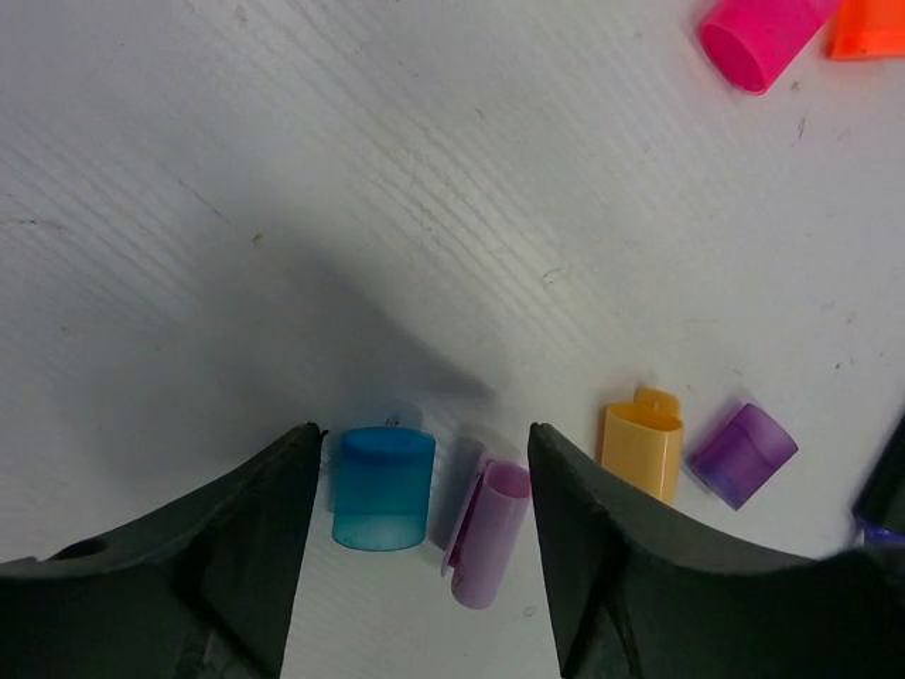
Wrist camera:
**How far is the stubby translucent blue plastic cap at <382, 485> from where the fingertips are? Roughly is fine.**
Close to 2 cm.

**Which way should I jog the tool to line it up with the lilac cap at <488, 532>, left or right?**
For the lilac cap at <488, 532>, it's right.

